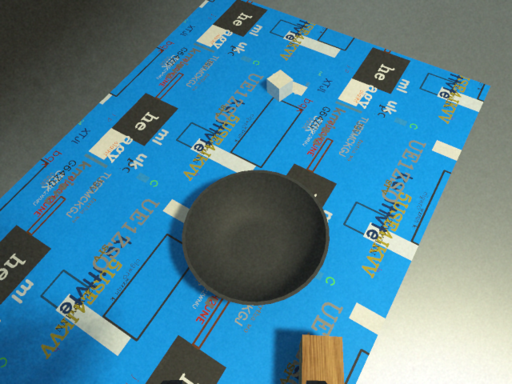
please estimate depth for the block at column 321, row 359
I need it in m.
0.306 meters, roughly.
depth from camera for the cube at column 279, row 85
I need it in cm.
About 48.2 centimeters from the camera.
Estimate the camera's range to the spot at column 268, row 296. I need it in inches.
About 14.0 inches.
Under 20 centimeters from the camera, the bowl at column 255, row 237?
No
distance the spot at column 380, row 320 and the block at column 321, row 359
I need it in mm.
That's roughly 86 millimeters.
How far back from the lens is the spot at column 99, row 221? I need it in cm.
Around 42.6 centimeters.
